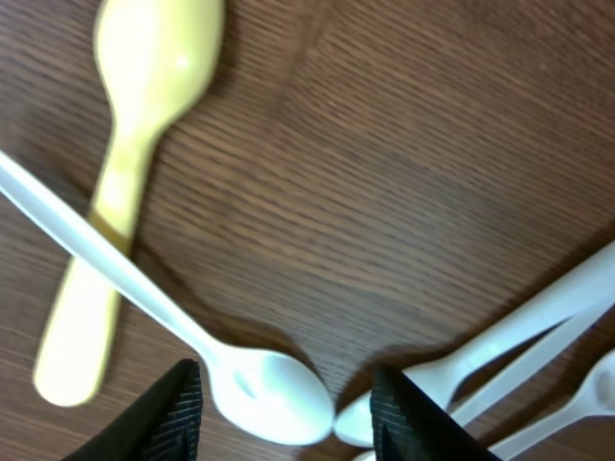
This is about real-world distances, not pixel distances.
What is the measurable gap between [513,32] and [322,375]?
142mm

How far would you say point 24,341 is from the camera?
5.65 inches

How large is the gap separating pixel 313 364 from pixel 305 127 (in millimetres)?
91

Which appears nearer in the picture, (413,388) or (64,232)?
(413,388)

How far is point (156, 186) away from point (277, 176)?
41 millimetres

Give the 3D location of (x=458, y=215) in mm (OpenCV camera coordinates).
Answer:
(56, -6, 158)

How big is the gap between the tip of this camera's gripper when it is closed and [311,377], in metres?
0.068

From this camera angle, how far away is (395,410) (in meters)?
0.076

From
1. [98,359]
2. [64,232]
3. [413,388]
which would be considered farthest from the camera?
[98,359]

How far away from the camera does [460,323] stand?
17.1 centimetres

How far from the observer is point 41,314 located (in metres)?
0.142

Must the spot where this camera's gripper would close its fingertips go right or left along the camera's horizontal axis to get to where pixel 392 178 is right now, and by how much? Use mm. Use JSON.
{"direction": "right", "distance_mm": 35}

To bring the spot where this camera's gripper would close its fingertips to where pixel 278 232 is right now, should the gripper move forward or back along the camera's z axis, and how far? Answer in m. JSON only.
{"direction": "forward", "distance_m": 0.053}

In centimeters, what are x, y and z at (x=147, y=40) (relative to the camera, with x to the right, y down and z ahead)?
(-4.5, -5.4, 11.5)

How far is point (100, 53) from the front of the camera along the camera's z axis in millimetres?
116

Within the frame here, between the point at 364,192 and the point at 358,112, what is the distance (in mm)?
28

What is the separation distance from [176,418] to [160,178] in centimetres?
8.5

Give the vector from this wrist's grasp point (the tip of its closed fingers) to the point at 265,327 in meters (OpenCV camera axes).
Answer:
(-0.011, 0.002, 0.062)

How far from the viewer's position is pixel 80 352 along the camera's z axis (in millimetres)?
140

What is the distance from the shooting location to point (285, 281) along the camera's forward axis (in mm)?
153

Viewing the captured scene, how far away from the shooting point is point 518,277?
0.169m

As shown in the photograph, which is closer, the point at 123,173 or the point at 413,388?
the point at 413,388

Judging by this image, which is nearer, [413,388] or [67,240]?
[413,388]

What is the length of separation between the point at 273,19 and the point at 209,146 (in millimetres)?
44

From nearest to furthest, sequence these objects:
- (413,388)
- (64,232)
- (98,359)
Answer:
1. (413,388)
2. (64,232)
3. (98,359)

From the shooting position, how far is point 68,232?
123 millimetres

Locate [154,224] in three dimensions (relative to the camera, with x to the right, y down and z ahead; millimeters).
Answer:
(-52, -2, 140)
